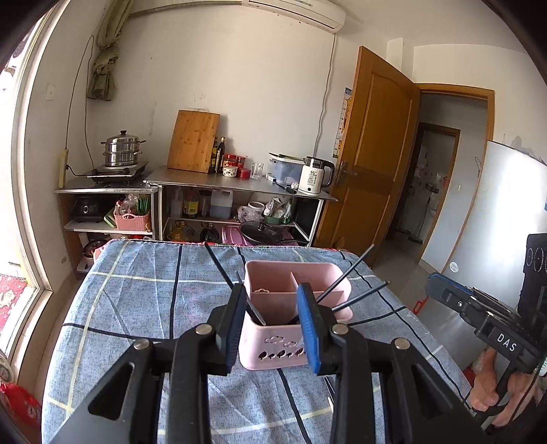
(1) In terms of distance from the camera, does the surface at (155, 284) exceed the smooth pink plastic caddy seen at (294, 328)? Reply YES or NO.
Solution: YES
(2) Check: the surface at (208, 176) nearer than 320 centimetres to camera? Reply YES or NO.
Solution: YES
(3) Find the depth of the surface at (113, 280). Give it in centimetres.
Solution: 34.6 centimetres
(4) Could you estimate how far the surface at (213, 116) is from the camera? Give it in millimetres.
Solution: 1267 millimetres
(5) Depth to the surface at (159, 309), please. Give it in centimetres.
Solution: 32.4 centimetres
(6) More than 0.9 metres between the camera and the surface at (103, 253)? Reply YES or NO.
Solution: NO
